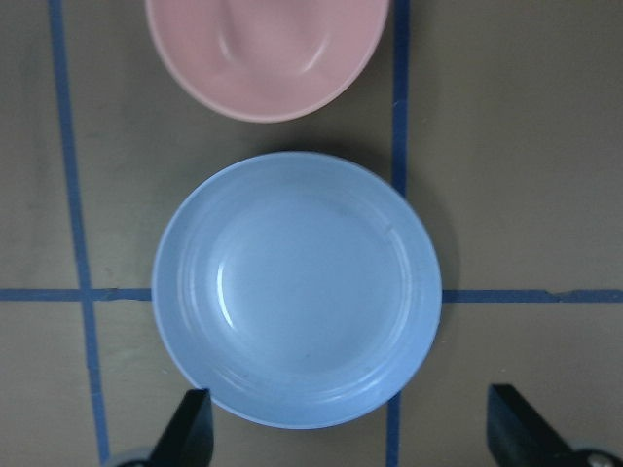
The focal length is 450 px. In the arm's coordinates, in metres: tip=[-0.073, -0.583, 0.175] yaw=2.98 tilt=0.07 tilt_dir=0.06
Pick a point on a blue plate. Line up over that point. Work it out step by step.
Blue plate: pixel (297, 282)
Going straight down, the gripper lands at: (347, 282)
Error right in the picture ≈ -0.037 m
Error up in the picture ≈ 0.000 m
Picture right, in the arm's axes = (cos(yaw), sin(yaw)) = (cos(2.98), sin(2.98)) = (-0.987, 0.161)
Picture up, in the arm's axes = (-sin(yaw), cos(yaw)) = (-0.161, -0.987)
Move = error right × picture right + error up × picture up = -0.037 × (-0.987, 0.161) + 0.000 × (-0.161, -0.987) = (0.037, -0.006) m
Target = tip + move = (-0.073, -0.583) + (0.037, -0.006) = (-0.036, -0.589) m
Distance to move = √(0.037² + (-0.006)²) = 0.037 m
Lined up before moving (within 0.02 m)? 0.037 ≥ 0.02, so no
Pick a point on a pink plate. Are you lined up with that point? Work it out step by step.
Pink plate: pixel (260, 60)
Going straight down, the gripper lands at: (347, 282)
Error right in the picture ≈ -0.057 m
Error up in the picture ≈ 0.155 m
Picture right, in the arm's axes = (cos(yaw), sin(yaw)) = (cos(2.98), sin(2.98)) = (-0.987, 0.161)
Picture up, in the arm's axes = (-sin(yaw), cos(yaw)) = (-0.161, -0.987)
Move = error right × picture right + error up × picture up = -0.057 × (-0.987, 0.161) + 0.155 × (-0.161, -0.987) = (0.031, -0.162) m
Target = tip + move = (-0.073, -0.583) + (0.031, -0.162) = (-0.042, -0.745) m
Distance to move = √(0.031² + (-0.162)²) = 0.165 m
Lined up (within 0.02 m)? 0.165 ≥ 0.02, so no
